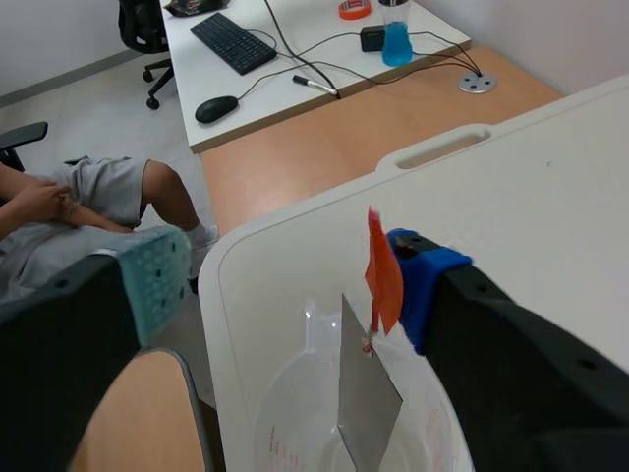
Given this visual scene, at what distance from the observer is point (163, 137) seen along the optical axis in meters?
2.143

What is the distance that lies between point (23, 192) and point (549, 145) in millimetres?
1081

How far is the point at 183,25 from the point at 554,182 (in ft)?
4.258

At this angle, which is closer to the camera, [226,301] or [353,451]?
[353,451]

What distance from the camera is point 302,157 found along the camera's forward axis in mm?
752

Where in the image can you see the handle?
(383, 270)

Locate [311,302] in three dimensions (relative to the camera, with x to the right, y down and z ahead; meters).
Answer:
(-0.008, 0.056, 0.315)

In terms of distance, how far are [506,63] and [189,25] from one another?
3.237 feet

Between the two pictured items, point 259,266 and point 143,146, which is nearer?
point 259,266

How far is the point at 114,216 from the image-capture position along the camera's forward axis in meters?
1.089

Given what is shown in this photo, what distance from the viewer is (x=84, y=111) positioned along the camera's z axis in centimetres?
252.0

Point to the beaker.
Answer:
[285,433]

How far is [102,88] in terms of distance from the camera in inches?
105.35

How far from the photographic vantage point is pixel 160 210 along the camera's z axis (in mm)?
1218

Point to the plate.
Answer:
(367, 392)

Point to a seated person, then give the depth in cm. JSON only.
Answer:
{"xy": [88, 207], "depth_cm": 105.9}

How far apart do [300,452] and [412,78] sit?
79.5 centimetres

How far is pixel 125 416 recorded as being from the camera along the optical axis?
1.691 feet

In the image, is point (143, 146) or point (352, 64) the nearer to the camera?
point (352, 64)

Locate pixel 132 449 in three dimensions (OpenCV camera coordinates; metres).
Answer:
(-0.242, 0.278, 0.488)

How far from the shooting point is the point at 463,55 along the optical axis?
853 millimetres
